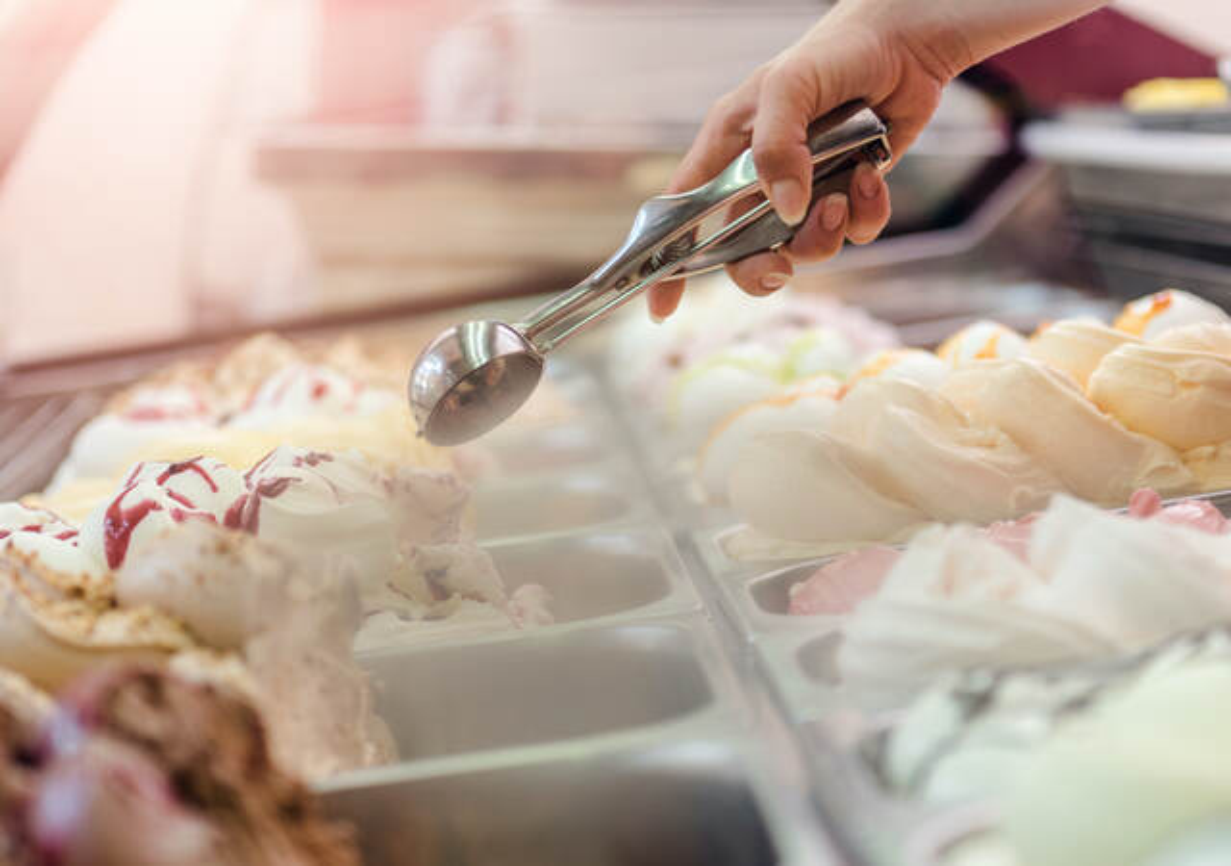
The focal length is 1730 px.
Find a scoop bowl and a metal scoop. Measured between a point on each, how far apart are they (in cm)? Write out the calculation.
Scoop bowl: at (472, 380), depth ≈ 69.1 cm
Metal scoop: at (647, 256), depth ≈ 68.8 cm
Difference across the image ≈ 8.5 cm
Depth difference = 69.1 − 68.8 = 0.3 cm
Total distance = √(difference across the image² + depth difference²) = √(8.5² + 0.3²) = 8.5 cm
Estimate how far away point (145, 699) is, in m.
0.492
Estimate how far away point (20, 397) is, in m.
1.026
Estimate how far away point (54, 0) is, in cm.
86.1
